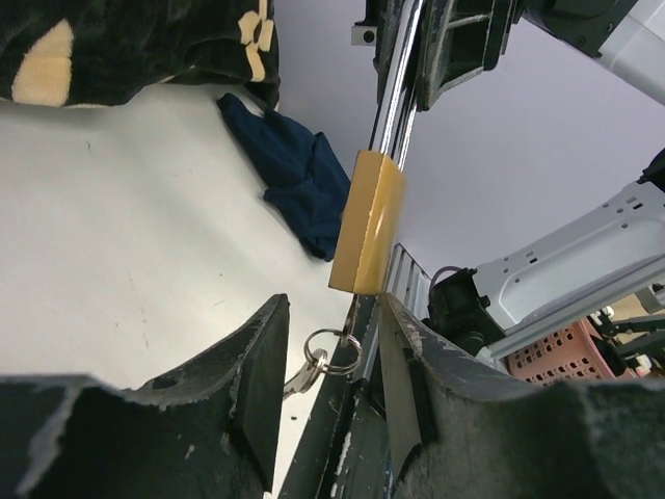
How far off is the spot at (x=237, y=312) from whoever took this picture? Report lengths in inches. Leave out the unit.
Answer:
14.8
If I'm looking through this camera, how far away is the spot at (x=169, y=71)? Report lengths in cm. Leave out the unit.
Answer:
40.2
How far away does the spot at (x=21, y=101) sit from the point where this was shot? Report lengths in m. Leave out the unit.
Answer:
0.292
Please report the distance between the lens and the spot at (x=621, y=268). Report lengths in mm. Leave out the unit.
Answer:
397
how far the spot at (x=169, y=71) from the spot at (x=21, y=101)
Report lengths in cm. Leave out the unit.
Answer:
14.5
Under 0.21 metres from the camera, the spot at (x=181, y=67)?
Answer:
no
